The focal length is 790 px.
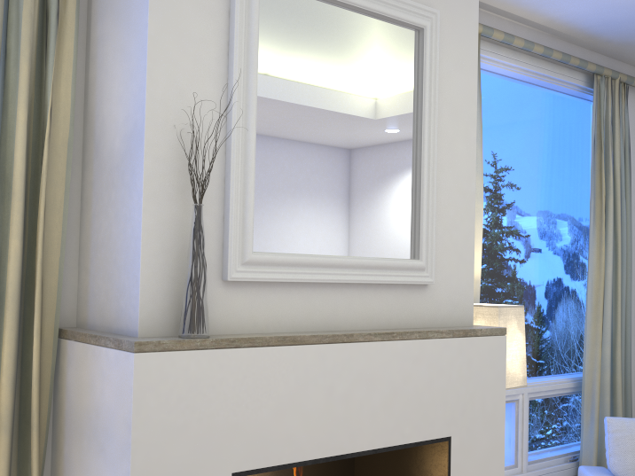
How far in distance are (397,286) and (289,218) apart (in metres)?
0.51

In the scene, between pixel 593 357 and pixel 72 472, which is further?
pixel 593 357

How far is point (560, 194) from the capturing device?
404 centimetres

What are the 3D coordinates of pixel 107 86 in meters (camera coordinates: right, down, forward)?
(-0.59, -0.42, 2.19)

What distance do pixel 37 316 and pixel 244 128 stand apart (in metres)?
0.76

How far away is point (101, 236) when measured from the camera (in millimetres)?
2176

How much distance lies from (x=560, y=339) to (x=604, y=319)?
240 mm

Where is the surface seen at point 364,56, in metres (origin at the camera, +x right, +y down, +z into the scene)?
(0.15, -0.58, 2.50)

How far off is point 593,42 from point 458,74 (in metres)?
1.49

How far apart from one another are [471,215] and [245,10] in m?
1.15

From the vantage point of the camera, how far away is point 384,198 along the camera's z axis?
8.36 ft

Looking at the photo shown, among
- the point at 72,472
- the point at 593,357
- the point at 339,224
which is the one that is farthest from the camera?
the point at 593,357

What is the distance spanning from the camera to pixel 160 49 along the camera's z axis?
204 centimetres

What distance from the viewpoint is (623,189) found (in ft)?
13.5

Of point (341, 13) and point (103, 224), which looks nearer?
point (103, 224)

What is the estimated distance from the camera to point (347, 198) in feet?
8.01

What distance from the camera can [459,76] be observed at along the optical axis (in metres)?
2.82

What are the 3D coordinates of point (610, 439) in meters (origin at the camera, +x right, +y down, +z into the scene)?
(1.29, 0.89, 3.48)

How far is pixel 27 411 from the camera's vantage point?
215cm

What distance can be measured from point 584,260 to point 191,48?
278 cm

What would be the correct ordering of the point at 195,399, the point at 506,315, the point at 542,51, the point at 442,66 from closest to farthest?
the point at 195,399 < the point at 442,66 < the point at 506,315 < the point at 542,51

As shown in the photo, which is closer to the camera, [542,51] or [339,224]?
[339,224]

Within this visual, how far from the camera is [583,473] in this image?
356 cm
